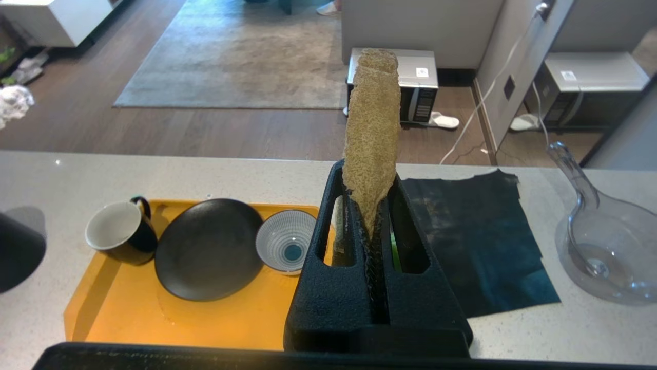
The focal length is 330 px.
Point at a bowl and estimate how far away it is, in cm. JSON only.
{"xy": [284, 237], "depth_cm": 59.4}
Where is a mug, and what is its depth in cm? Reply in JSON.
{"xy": [119, 233], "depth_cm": 57.5}
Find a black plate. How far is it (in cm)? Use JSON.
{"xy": [208, 263], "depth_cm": 58.1}
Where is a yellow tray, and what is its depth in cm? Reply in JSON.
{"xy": [124, 310], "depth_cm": 54.8}
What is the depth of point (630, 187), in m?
0.662
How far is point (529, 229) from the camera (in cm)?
61.3
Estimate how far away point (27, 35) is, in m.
2.331
